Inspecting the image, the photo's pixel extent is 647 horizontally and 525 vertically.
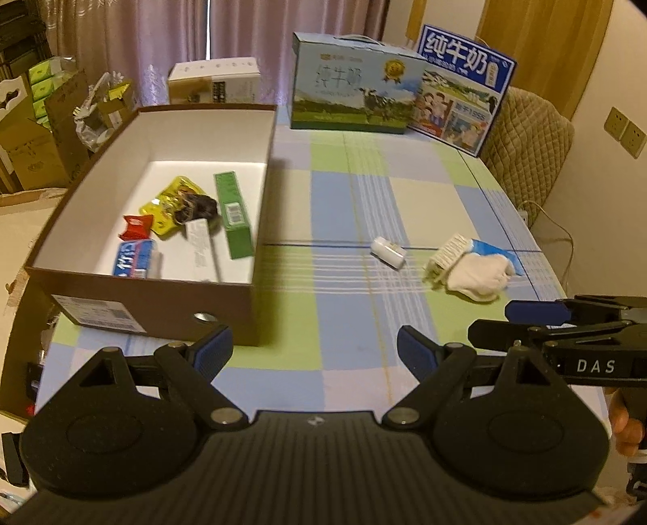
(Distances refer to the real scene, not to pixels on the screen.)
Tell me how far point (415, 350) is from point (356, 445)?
6.8 centimetres

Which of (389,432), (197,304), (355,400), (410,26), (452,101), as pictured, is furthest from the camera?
(410,26)

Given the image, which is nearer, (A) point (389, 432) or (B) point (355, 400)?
(A) point (389, 432)

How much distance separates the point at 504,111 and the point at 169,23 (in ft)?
4.58

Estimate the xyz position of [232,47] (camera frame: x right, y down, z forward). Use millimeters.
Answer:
(-397, -957, 1107)

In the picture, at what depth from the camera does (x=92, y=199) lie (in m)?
0.29

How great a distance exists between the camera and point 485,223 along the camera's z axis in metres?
0.47

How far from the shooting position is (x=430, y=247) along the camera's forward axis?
41.4 cm

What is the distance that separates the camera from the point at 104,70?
1005 mm

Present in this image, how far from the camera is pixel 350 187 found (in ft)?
1.55

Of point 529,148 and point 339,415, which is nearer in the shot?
point 339,415

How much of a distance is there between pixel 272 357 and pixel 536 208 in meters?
1.03

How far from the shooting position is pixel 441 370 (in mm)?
78

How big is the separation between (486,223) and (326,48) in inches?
16.57

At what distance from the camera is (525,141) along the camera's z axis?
26.24 inches

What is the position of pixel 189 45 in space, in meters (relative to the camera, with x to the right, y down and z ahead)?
(-0.595, -0.971, 1.044)

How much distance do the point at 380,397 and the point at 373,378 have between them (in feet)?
0.07

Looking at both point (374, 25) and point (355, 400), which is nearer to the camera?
point (355, 400)

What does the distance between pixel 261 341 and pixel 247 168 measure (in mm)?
295

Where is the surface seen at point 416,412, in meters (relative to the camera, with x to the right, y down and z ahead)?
(0.022, 0.036, 0.060)

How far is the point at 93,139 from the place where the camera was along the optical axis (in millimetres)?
774

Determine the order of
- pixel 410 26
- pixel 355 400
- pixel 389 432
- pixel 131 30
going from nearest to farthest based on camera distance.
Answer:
pixel 389 432
pixel 355 400
pixel 410 26
pixel 131 30

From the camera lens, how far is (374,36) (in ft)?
3.54
